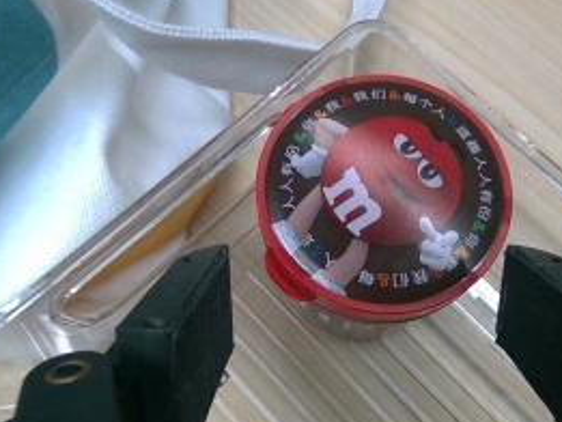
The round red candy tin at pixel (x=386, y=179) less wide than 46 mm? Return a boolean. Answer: False
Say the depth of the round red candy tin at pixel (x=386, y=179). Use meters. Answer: 0.11
